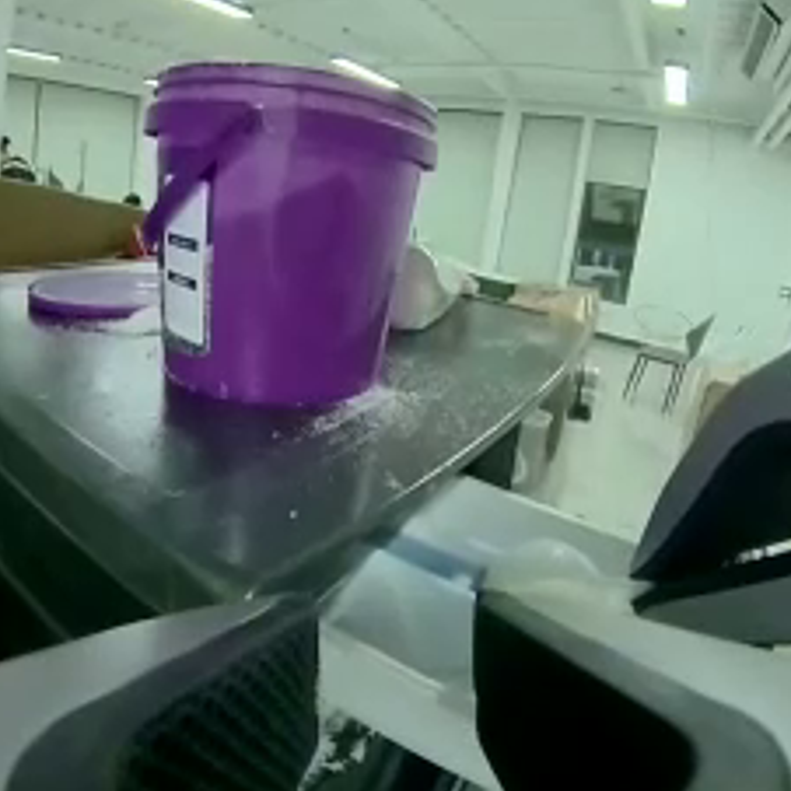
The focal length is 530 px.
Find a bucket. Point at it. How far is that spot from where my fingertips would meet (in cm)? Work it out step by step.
Where the fingertips would meet: pixel (427, 575), depth ≈ 11.0 cm
Bucket: pixel (278, 222), depth ≈ 24.1 cm
Forward = object depth − fingertip depth = 24.1 − 11.0 = 13.1 cm
Right of the fingertips ≈ -6.1 cm
Down from the fingertips ≈ -10.5 cm
Distance = √(forward² + right² + down²) = √(13.1² + (-6.1)² + (-10.5)²) = 17.9 cm
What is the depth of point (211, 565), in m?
0.146
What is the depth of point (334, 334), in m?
0.273
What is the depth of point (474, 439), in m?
0.260
